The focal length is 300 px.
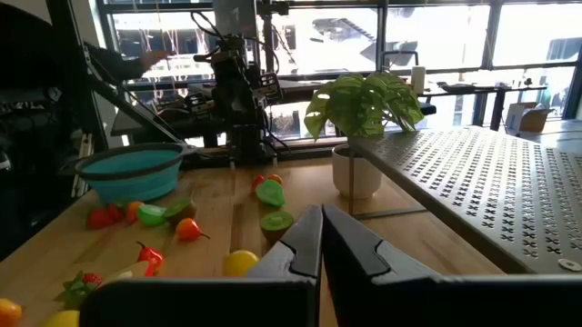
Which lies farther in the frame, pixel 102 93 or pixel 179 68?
pixel 179 68

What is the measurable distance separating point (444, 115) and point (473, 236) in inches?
163.84

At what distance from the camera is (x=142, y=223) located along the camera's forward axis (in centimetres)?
48.9

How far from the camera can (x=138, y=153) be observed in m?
0.66

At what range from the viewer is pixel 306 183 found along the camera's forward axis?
0.62 meters

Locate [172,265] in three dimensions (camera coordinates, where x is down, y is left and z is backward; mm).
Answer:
(134, 164, -384)

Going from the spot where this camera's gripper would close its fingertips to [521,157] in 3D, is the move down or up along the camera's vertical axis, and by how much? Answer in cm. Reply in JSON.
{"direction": "up", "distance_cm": 2.6}

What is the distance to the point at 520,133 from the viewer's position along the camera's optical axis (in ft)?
12.40

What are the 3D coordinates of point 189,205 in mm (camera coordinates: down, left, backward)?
(67, 173, -471)

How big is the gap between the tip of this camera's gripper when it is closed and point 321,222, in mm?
22

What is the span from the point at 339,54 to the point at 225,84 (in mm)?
3523

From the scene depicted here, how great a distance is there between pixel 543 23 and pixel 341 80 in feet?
16.48

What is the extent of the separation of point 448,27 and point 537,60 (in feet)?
4.64

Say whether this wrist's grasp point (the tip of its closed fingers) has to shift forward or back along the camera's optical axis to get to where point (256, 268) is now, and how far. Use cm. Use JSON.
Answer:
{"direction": "back", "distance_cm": 4.8}

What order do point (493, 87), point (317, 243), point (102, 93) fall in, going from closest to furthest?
point (317, 243)
point (102, 93)
point (493, 87)

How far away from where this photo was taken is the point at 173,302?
34 millimetres

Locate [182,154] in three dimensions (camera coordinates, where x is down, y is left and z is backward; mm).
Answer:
(-18, 228, -581)

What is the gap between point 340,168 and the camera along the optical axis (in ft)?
1.75

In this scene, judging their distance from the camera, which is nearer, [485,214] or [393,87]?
[485,214]

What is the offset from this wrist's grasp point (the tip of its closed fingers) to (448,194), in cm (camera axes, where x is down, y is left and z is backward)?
(0.8, -11.7, -13.8)

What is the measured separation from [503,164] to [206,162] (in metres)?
0.62

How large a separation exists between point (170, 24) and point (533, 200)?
4.00 metres

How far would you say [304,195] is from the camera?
56.8 centimetres

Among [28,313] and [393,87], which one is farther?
[393,87]

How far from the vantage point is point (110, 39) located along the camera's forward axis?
3.43 m

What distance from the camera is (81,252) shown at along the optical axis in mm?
419

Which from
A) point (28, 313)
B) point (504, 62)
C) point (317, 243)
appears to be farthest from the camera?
point (504, 62)
